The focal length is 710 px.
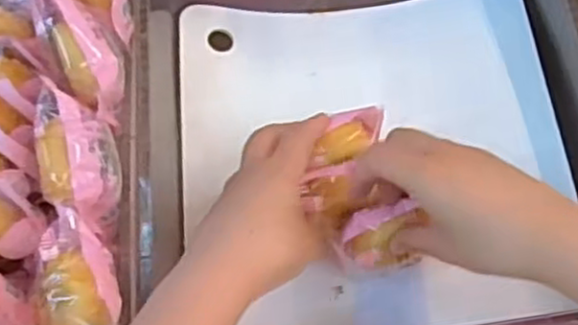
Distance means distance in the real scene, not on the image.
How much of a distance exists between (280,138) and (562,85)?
207 millimetres

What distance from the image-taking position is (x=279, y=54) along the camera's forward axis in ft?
1.813

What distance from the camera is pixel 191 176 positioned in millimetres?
510

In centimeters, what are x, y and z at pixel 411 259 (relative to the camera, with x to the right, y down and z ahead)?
(7.9, 6.2, 44.9)

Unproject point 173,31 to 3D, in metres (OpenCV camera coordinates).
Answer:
(-0.084, -0.098, 0.545)

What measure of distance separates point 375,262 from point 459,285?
0.080 m

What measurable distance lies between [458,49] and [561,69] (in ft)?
0.268

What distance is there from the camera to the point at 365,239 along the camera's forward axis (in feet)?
1.427

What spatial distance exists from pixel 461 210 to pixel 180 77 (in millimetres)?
260

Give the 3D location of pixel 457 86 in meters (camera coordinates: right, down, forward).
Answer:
(0.128, -0.057, 0.522)

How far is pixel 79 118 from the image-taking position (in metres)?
0.414

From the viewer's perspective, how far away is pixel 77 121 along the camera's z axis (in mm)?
413

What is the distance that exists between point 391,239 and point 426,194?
73mm

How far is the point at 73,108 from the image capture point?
41.3 centimetres

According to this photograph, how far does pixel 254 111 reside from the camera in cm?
53.8

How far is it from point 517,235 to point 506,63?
207 millimetres

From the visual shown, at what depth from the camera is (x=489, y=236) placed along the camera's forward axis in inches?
13.78

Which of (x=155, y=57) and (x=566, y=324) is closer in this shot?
(x=566, y=324)

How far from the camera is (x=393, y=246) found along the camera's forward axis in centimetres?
43.5
